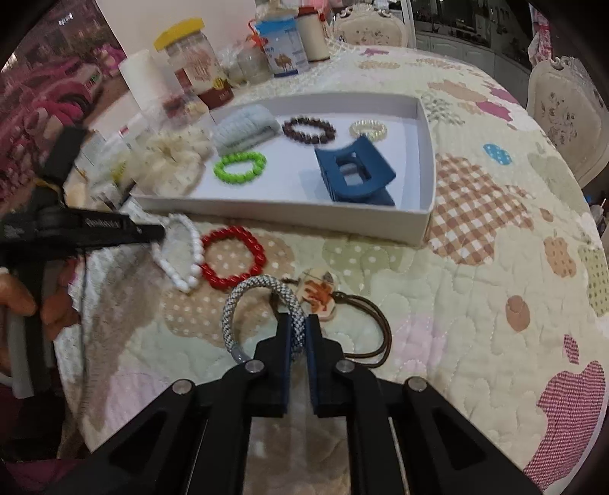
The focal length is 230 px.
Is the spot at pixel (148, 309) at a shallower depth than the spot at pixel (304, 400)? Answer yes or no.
no
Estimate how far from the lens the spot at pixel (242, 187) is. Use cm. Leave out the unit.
22.8
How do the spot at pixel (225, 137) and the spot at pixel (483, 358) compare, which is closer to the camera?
spot at pixel (483, 358)
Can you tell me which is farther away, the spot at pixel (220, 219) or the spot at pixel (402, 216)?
spot at pixel (220, 219)
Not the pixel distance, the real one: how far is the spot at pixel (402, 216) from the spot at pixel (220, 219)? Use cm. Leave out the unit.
16.1
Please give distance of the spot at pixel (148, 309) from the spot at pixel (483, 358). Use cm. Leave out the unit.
26.7
